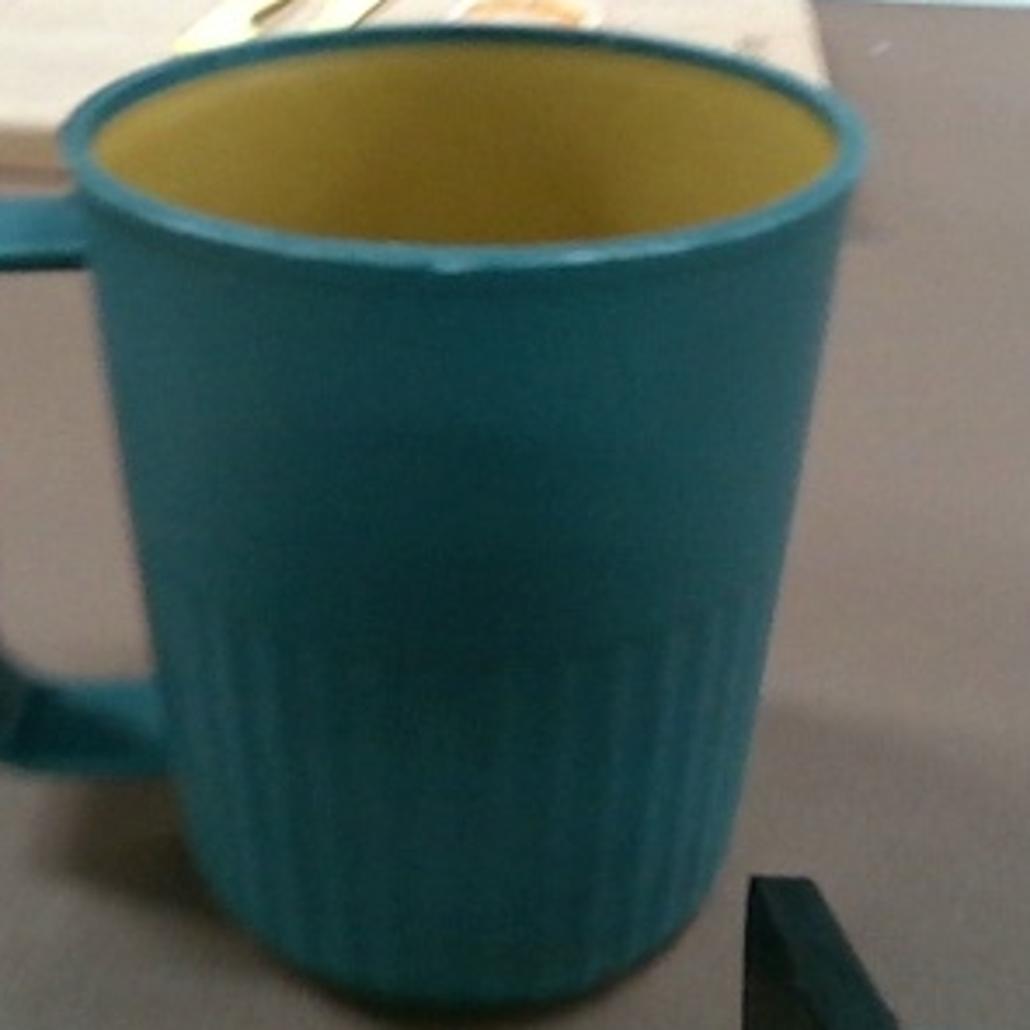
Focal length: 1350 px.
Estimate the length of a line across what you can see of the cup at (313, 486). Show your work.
Actual size ≈ 11.1 cm
Opposite edges: (233, 915), (400, 30)
Size in the image = √((400 - 233)² + (915 - 30)²) = 901 px
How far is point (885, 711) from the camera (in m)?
0.205
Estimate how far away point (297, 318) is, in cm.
11.7
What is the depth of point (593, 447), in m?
0.122
